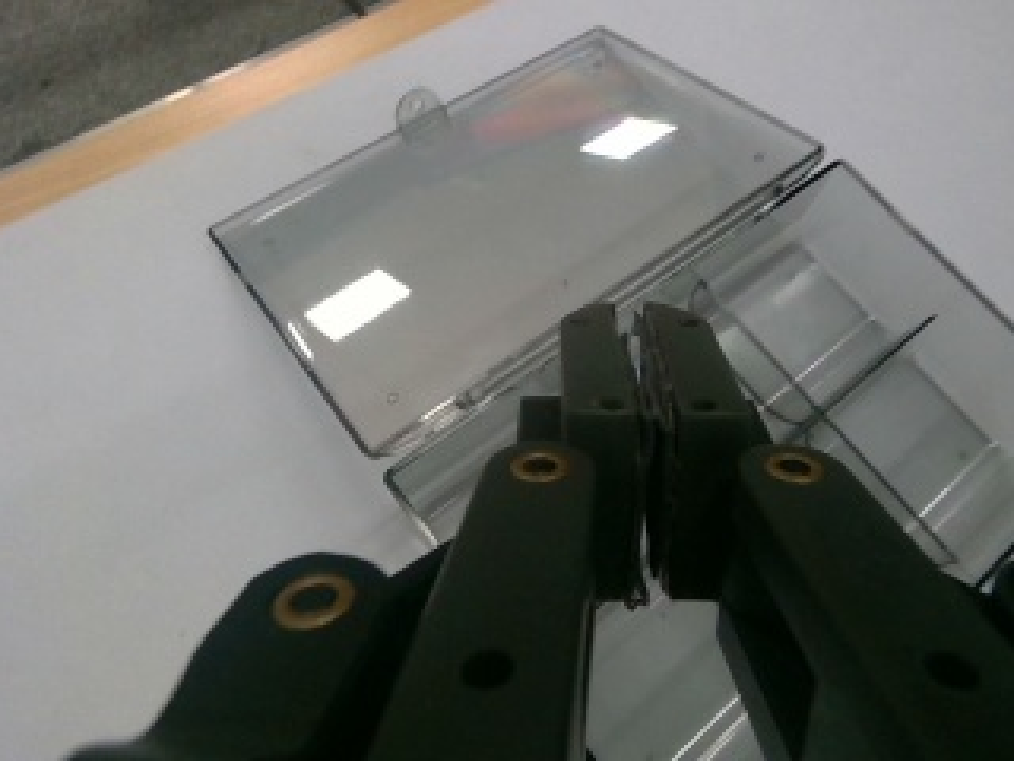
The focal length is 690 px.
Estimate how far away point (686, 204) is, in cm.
26.4
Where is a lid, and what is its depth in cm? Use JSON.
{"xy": [524, 207], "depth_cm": 26.7}
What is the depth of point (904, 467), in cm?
24.6
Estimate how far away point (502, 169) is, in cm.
27.3
